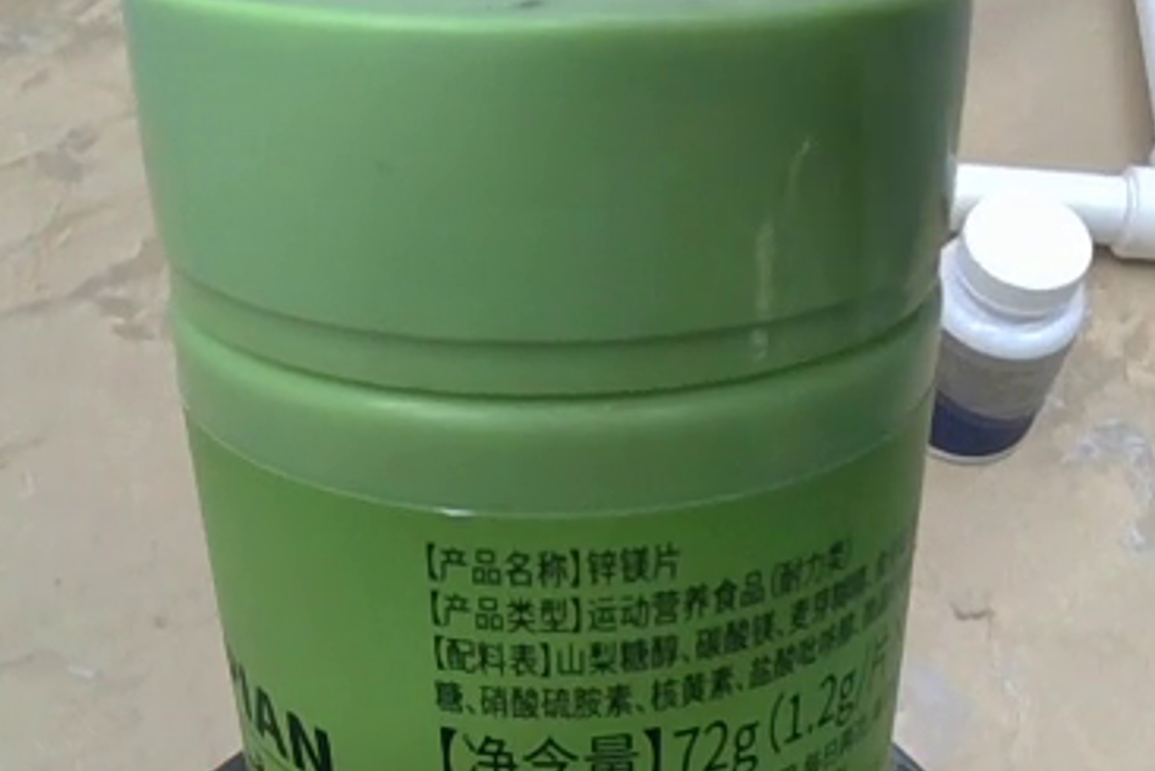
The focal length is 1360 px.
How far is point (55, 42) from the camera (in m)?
0.55
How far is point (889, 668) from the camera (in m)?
0.09
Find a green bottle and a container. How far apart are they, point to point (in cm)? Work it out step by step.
Green bottle: pixel (555, 143), depth ~ 6.1 cm
Container: pixel (1018, 256), depth ~ 40.3 cm
Offset across the image ~ 12.6 cm
Depth offset = 40.3 - 6.1 = 34.2 cm
Straight-line distance = sqrt(offset across the image**2 + depth offset**2) = sqrt(12.6**2 + 34.2**2) = 36.4 cm
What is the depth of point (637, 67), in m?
0.06
